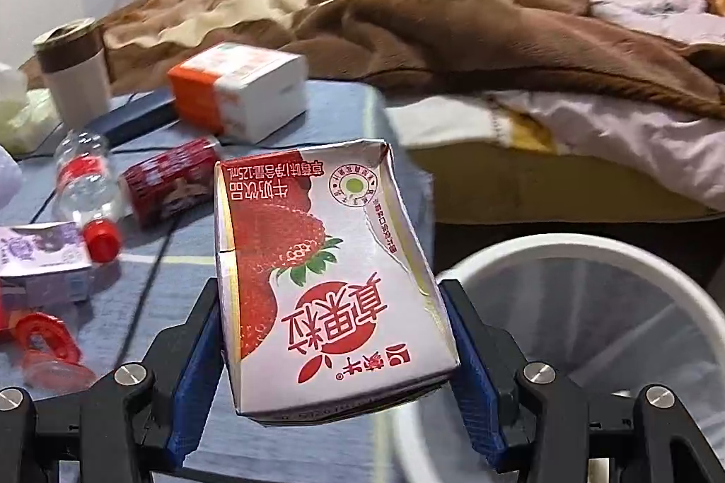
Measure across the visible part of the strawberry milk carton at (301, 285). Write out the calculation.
Physical size ≈ 5.0 cm
Edge pixels: (220, 299), (428, 265)
Size in pixels = √((428 - 220)² + (299 - 265)²) = 211 px
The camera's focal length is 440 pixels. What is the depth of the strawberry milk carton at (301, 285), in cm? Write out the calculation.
Depth = focal length × physical size / size in pixels = 440 × 5.0 / 211 = 10.4 cm
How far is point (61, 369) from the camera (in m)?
0.194
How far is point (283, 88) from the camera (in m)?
0.438
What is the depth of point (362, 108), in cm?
48.0
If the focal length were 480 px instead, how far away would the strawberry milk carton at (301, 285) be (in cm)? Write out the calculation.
Depth = focal length × physical size / size in pixels = 480 × 5.0 / 211 = 11.4 cm
